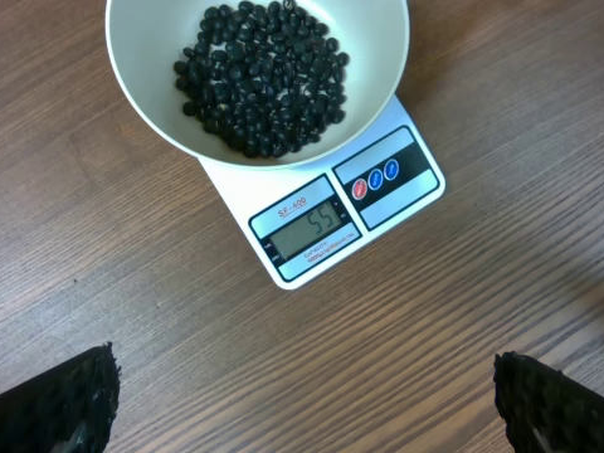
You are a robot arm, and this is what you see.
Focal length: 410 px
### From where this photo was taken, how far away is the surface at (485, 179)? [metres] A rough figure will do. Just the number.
0.33

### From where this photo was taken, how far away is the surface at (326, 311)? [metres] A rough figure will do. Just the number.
0.32

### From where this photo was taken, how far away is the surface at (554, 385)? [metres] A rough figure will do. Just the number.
0.08

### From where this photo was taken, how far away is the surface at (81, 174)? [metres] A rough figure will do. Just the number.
0.32

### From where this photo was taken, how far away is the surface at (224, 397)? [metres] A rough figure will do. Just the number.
0.31

